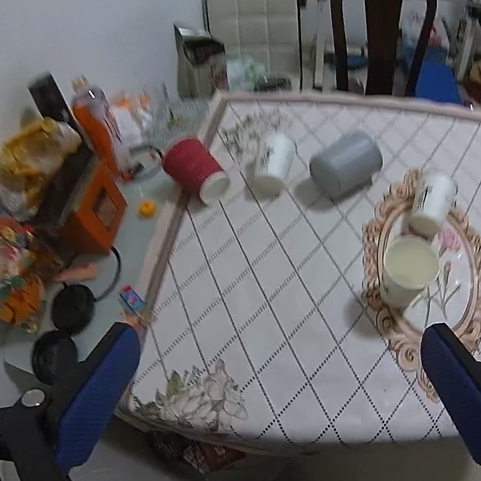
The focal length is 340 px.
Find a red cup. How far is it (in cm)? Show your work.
Pixel: (190, 162)
Edges: (181, 186), (212, 155)
Size in the image = √((212 - 181)² + (186 - 155)²) = 44 px
Physical size ≈ 7.4 cm
Depth = focal length × physical size / size in the image = 340 × 7.4 / 44 = 57.2 cm
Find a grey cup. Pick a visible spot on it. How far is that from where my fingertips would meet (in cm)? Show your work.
Where the fingertips would meet: pixel (277, 314), depth ≈ 13.1 cm
Grey cup: pixel (342, 167), depth ≈ 53.4 cm
Forward = object depth - fingertip depth = 53.4 - 13.1 = 40.3 cm
Right of the fingertips ≈ 10.1 cm
Down from the fingertips ≈ -12.6 cm
Total distance = √(forward² + right² + down²) = √(40.3² + 10.1² + (-12.6)²) = 43.4 cm
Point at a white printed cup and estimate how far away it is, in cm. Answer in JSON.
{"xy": [435, 197], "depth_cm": 50.3}
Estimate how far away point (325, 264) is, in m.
0.514
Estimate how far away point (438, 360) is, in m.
0.096
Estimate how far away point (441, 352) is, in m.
0.094
